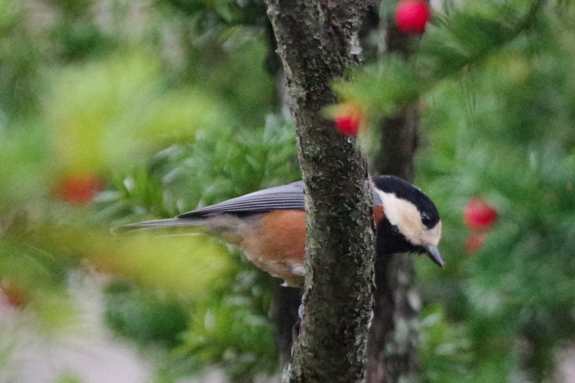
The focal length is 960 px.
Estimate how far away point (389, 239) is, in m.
0.368
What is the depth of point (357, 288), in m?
0.262
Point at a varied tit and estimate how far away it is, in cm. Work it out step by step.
Position in the image: (286, 224)
Endpoints: (121, 228), (440, 221)
Size in the image = √((440 − 121)² + (228 − 221)²) = 319 px
True size ≈ 12.4 cm
Distance = focal length × true size ÷ size in the image = 960 × 12.4 ÷ 319 = 37.3 cm
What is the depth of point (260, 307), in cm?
33.9
